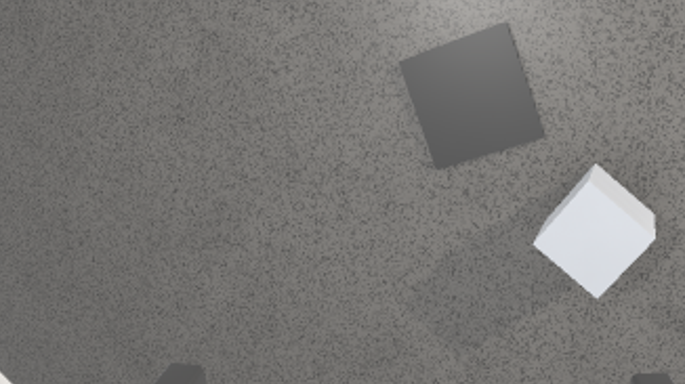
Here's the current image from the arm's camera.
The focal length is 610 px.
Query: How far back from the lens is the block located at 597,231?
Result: Approximately 12.7 inches.
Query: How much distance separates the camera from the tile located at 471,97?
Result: I'd say 15.3 inches.
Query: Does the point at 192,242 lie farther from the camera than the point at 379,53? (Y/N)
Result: Y
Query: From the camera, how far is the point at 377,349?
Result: Its depth is about 18.8 inches.
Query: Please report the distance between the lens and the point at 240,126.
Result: 19.1 inches.
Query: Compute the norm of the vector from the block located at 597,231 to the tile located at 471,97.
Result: The distance is about 4.8 inches.
